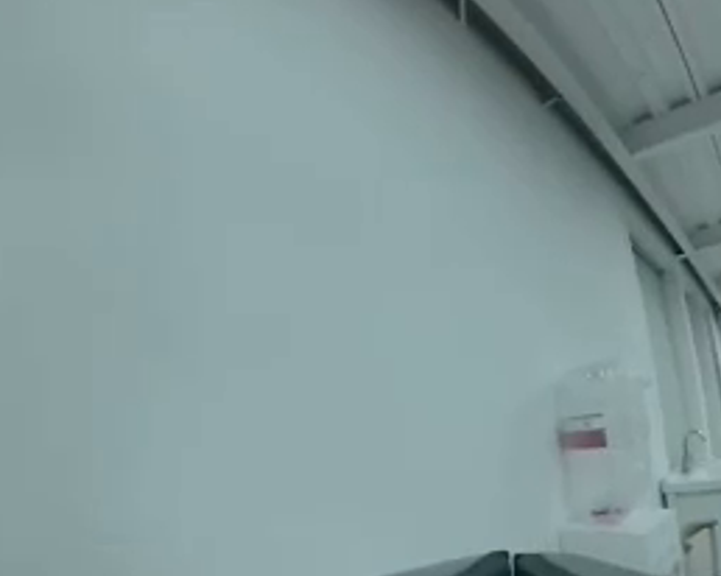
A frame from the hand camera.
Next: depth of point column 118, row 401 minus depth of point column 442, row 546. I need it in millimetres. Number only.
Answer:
-205
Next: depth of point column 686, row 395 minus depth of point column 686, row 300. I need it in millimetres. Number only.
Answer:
-556
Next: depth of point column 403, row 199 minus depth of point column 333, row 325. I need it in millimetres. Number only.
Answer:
227
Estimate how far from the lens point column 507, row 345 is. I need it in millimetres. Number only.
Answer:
1114
